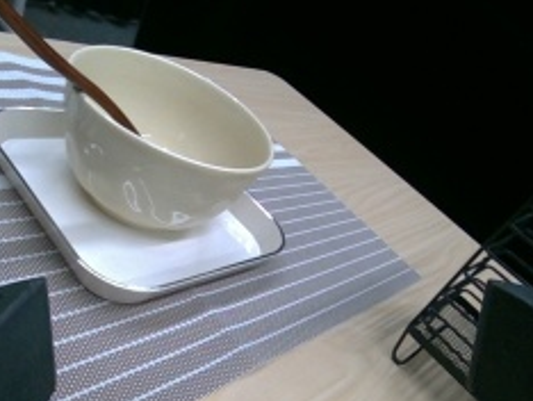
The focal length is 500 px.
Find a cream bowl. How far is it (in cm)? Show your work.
Location: (167, 176)
Endpoints: (64, 99), (245, 189)
Size in pixels = sqrt((245 - 64)**2 + (189 - 99)**2) = 202 px
Actual size ~ 10.2 cm
Depth = focal length * actual size / size in pixels = 500 * 10.2 / 202 = 25.2 cm
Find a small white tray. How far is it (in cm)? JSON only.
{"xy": [133, 263], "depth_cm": 26.6}
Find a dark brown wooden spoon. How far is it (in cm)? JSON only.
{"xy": [83, 80], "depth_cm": 23.2}
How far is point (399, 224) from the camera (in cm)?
47.8
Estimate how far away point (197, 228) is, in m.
0.315
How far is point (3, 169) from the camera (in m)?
0.272
